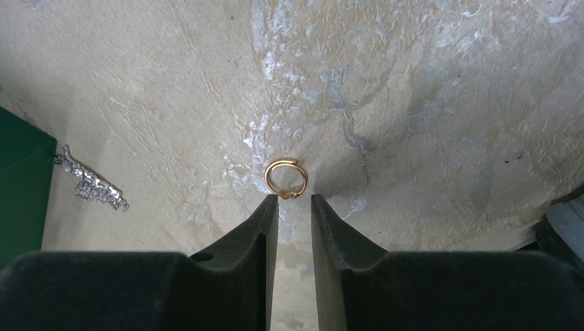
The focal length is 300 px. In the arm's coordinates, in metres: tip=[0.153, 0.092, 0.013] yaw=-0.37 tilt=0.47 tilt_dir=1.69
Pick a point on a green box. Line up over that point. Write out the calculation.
Green box: pixel (27, 145)
Where the gripper would land: (297, 194)
Gap right in the picture ≈ -0.146 m
Gap up in the picture ≈ 0.020 m
Picture right, in the arm's axes = (cos(yaw), sin(yaw)) = (cos(-0.37), sin(-0.37)) = (0.932, -0.362)
Picture up, in the arm's axes = (-sin(yaw), cos(yaw)) = (0.362, 0.932)
Move = gap right * picture right + gap up * picture up = -0.146 * (0.932, -0.362) + 0.020 * (0.362, 0.932) = (-0.129, 0.071) m
Target = tip + move = (0.153, 0.092) + (-0.129, 0.071) = (0.024, 0.163) m
Distance to move = sqrt((-0.129)^2 + 0.071^2) = 0.147 m
Lined up before the move (within 0.02 m)? 0.147 >= 0.02, so no
